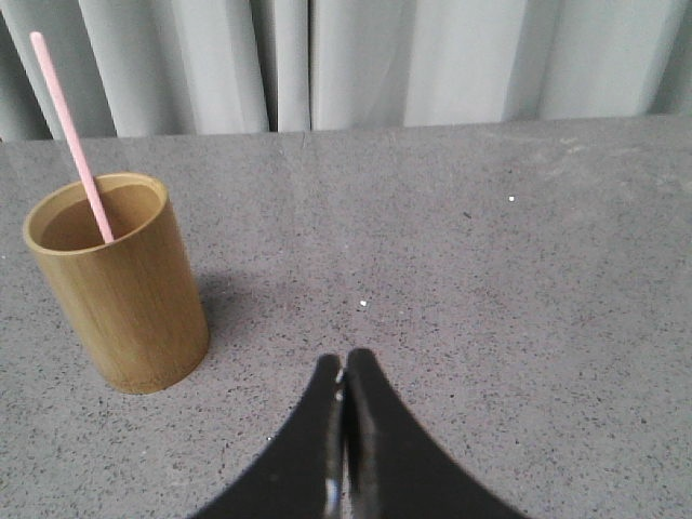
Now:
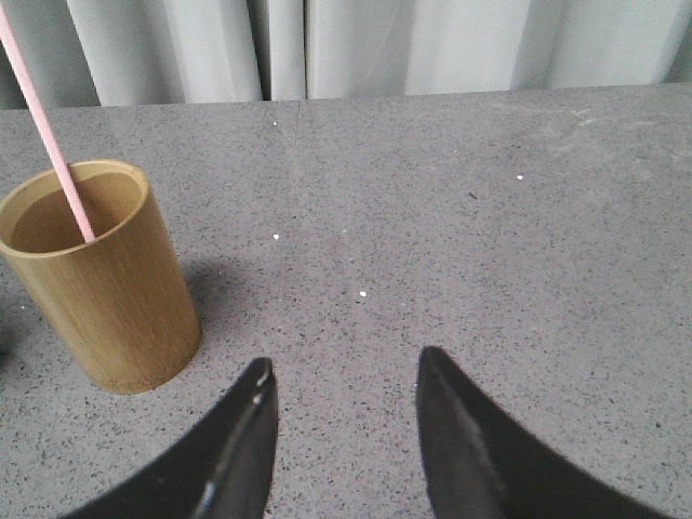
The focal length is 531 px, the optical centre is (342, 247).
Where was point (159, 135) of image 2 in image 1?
[172, 162]
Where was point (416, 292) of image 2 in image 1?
[414, 301]
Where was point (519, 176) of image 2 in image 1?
[511, 198]
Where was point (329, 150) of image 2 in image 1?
[331, 175]
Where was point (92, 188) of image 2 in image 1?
[114, 199]
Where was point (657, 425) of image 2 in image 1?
[643, 421]
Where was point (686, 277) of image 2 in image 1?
[669, 287]
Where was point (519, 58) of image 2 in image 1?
[510, 92]
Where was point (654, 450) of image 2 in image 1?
[640, 444]
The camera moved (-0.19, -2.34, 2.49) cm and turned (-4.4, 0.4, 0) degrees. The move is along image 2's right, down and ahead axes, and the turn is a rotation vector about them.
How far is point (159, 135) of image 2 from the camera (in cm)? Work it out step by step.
Same point in image 1: (172, 162)
Lens distortion: small
With the camera's turn undone = (172, 162) rotated by (4.4, -0.4, 0) degrees = (165, 119)
Disparity in y = 119 - 135 = -16 px
Pixels from centre = 119 - 247 = -128 px
Depth = (focal length × move down - pixels from centre × move ahead) / disparity = (531 × (-2.34) - (-128) × 2.49) / (-16) = (-1242.54 - (-318.72)) / (-16) = -923.82 / (-16) = 57.7 cm
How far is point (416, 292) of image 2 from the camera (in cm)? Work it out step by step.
Same point in image 1: (414, 301)
Lens distortion: small
With the camera's turn undone = (414, 301) rotated by (4.4, -0.4, 0) degrees = (410, 260)
Disparity in y = 260 - 292 = -32 px
Pixels from centre = 260 - 247 = 13 px
Depth = (focal length × move down - pixels from centre × move ahead) / disparity = (531 × (-2.34) - 13 × 2.49) / (-32) = (-1242.54 - 32.37) / (-32) = -1274.91 / (-32) = 39.8 cm
